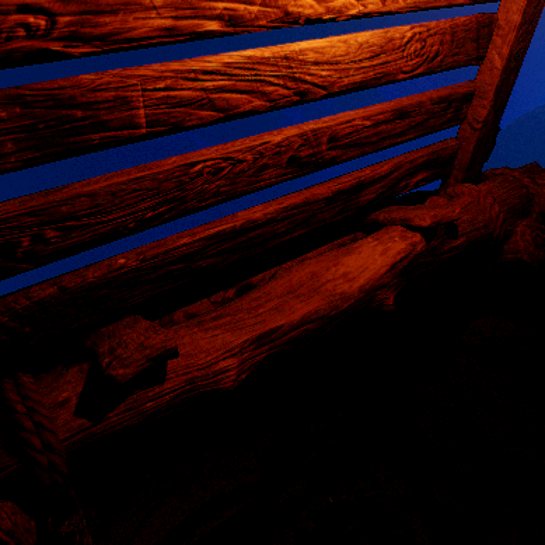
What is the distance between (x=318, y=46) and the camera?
7.08 feet

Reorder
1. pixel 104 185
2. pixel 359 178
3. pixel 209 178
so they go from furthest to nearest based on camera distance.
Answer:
pixel 359 178 > pixel 209 178 > pixel 104 185

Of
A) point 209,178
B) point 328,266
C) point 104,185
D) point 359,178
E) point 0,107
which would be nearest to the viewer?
point 0,107

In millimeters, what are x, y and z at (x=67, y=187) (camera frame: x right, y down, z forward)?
(-885, -371, 1830)

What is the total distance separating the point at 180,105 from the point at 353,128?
122cm

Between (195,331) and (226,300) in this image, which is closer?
(195,331)

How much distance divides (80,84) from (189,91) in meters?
0.48

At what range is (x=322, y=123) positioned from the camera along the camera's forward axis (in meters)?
2.52

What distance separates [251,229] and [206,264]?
0.33m

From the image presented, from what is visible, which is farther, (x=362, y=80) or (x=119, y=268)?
(x=362, y=80)

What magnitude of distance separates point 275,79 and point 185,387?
154 cm

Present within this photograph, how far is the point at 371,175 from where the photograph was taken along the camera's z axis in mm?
3058

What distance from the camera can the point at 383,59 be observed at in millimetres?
2499

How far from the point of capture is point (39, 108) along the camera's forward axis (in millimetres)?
1520

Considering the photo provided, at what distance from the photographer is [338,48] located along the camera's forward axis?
2240 millimetres

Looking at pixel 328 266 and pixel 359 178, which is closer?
pixel 328 266

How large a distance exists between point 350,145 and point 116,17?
1.65 meters

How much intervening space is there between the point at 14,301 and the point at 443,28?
9.27 feet

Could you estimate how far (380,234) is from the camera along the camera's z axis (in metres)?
3.05

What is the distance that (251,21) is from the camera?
1856mm

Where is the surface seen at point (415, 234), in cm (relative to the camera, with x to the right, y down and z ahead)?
(93, -27, 304)

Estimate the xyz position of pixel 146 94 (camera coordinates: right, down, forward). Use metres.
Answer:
(-0.53, -0.74, 1.74)

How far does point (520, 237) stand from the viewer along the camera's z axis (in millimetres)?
3525
